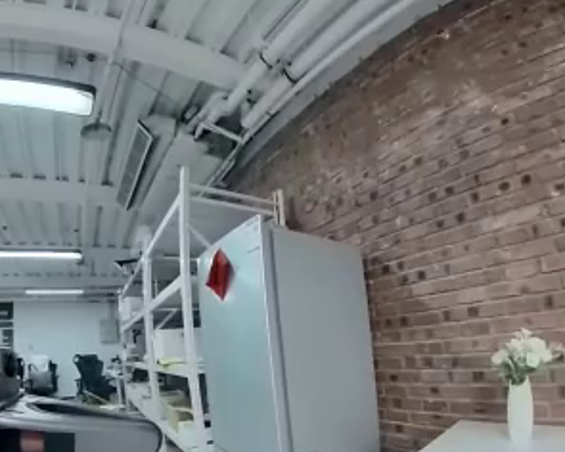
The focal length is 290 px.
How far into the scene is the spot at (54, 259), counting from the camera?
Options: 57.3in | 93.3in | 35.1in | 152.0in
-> 152.0in
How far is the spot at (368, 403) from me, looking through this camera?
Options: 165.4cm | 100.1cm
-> 100.1cm
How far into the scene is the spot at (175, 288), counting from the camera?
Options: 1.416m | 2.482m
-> 1.416m
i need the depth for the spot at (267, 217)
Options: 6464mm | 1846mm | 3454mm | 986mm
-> 1846mm
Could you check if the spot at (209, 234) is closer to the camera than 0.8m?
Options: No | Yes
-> No
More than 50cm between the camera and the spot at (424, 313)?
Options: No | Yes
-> Yes
